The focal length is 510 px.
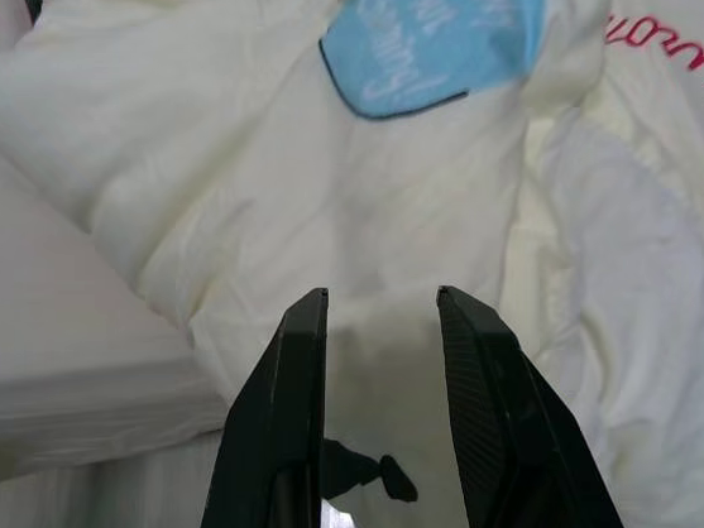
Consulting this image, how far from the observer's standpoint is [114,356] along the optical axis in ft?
1.01

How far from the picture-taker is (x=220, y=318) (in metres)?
0.17

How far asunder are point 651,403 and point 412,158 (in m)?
0.11

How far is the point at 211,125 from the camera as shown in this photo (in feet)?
0.67

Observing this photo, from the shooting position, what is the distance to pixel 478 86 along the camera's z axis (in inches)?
6.59

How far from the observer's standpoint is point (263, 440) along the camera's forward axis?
2.87 inches

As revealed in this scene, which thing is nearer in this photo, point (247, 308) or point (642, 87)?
point (247, 308)

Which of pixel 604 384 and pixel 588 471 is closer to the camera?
pixel 588 471

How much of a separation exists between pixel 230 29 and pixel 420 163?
11.4 centimetres

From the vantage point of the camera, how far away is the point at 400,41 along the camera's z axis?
0.577 feet

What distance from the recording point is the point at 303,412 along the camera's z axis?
3.02 inches

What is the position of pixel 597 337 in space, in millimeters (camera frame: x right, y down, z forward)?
(83, 25, 176)

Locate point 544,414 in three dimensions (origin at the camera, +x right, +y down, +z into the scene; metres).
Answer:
(0.028, 0.022, 0.077)

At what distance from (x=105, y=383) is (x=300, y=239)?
8.53 inches

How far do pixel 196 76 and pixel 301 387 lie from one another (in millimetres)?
173

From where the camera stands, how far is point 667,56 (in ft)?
1.01

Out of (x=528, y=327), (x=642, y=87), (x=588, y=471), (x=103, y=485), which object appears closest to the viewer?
(x=588, y=471)

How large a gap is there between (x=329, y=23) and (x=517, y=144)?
9.1 cm

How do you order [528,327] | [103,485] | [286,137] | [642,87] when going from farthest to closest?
[103,485] > [642,87] > [286,137] > [528,327]

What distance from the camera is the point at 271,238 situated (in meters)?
0.17

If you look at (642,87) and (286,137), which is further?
(642,87)

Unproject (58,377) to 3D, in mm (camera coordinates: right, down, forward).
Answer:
(-179, 69, 309)
